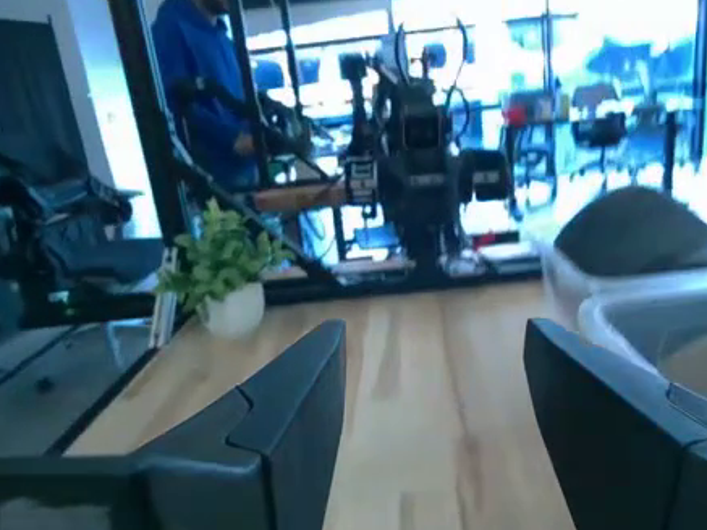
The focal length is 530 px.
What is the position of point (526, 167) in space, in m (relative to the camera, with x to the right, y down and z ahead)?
(1.300, -0.735, 3.848)

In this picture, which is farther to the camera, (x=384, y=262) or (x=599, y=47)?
(x=599, y=47)

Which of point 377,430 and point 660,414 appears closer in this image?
point 660,414

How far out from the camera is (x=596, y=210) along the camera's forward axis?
0.450 m

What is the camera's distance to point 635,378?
73 millimetres

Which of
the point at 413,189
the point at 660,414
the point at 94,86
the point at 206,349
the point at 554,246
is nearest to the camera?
the point at 660,414

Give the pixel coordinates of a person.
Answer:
[212,75]

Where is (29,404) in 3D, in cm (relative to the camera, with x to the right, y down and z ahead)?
(-147.3, 63.9, 252.3)

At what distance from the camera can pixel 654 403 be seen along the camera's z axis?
66 millimetres

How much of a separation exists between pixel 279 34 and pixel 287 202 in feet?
7.691

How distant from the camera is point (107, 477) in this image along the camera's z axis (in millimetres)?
36

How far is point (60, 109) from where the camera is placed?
11.000ft

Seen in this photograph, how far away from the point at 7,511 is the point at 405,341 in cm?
61.2

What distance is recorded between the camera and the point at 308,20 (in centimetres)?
375.4

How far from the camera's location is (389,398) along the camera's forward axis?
52.5cm

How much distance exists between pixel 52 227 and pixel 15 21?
2961 millimetres

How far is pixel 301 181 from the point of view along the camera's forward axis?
1940 millimetres

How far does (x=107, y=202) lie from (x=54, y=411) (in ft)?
5.965
